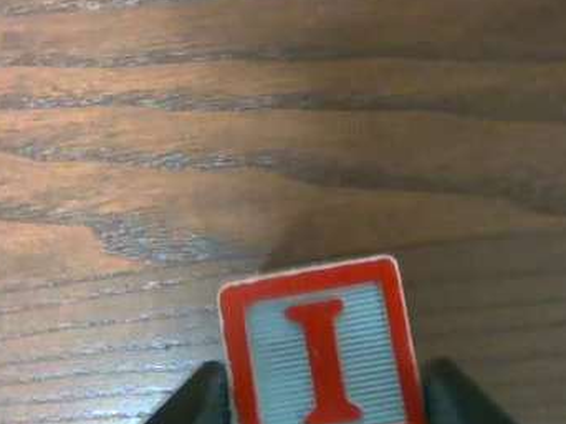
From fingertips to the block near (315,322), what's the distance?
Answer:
approximately 18mm
